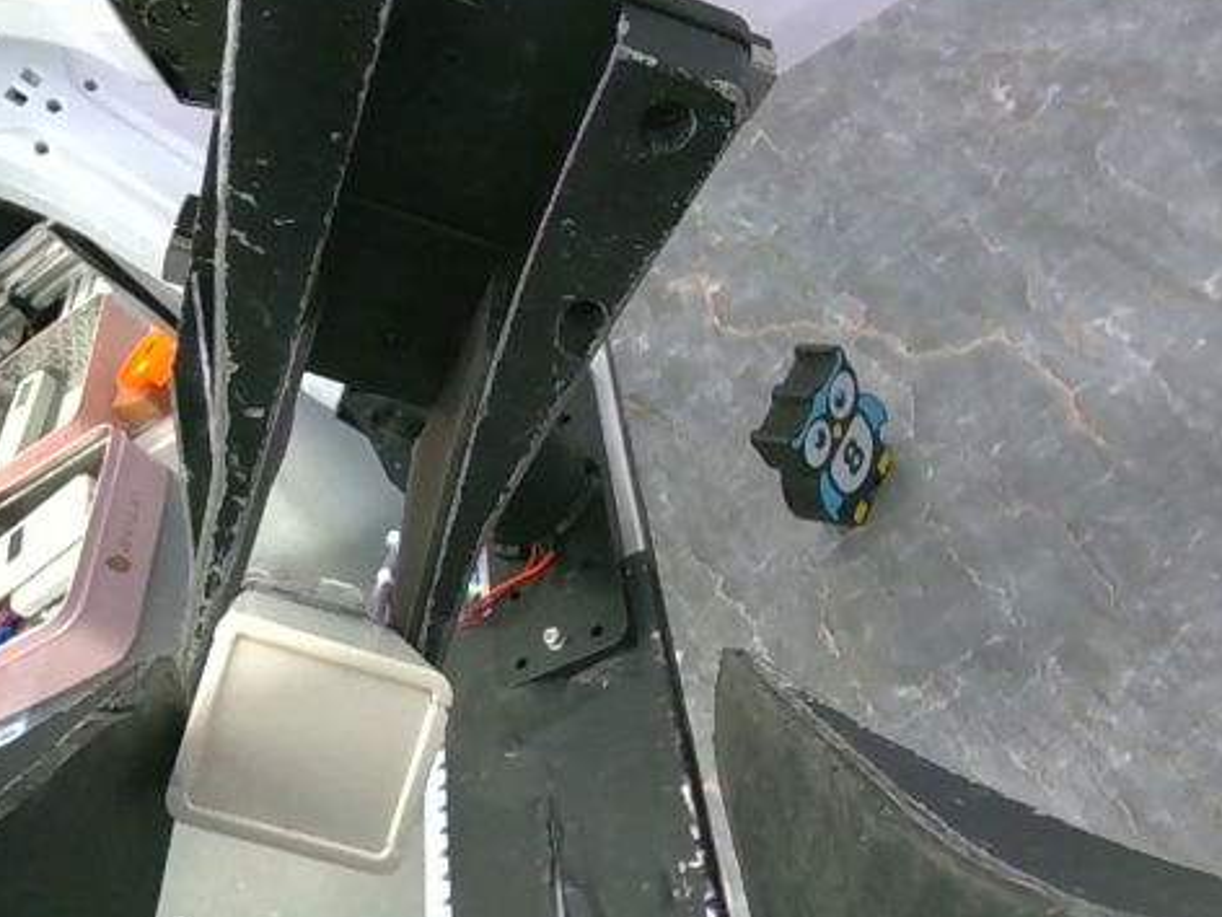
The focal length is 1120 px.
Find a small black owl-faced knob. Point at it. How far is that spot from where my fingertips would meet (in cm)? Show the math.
Where the fingertips would meet: at (447, 676), depth ≈ 14.9 cm
Small black owl-faced knob: at (824, 436), depth ≈ 42.9 cm
Forward = object depth - fingertip depth = 42.9 - 14.9 = 28.0 cm
Right of the fingertips ≈ 14.2 cm
Down from the fingertips ≈ -5.9 cm
Straight-line distance = sqrt(forward^2 + right^2 + down^2) = sqrt(28.0^2 + 14.2^2 + (-5.9)^2) = 31.9 cm
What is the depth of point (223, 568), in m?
0.17
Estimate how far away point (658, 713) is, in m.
0.47
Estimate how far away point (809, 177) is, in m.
0.60
